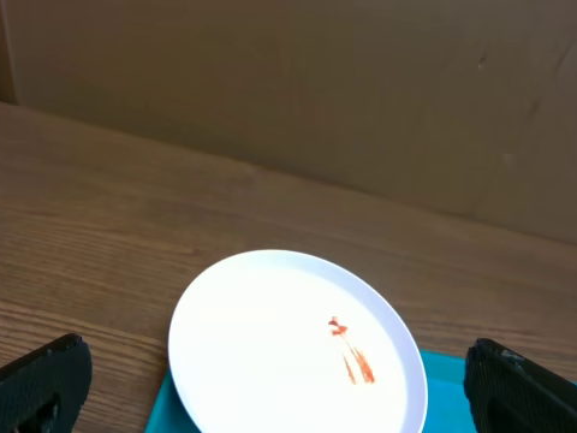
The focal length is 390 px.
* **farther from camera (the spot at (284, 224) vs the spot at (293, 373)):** spot at (284, 224)
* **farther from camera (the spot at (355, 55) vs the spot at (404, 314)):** spot at (355, 55)
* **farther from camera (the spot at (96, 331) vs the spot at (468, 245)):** spot at (468, 245)
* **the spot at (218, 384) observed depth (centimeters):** 25.8
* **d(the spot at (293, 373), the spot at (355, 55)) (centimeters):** 42.9
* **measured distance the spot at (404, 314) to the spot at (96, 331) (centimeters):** 28.3
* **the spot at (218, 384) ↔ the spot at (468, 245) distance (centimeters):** 43.6
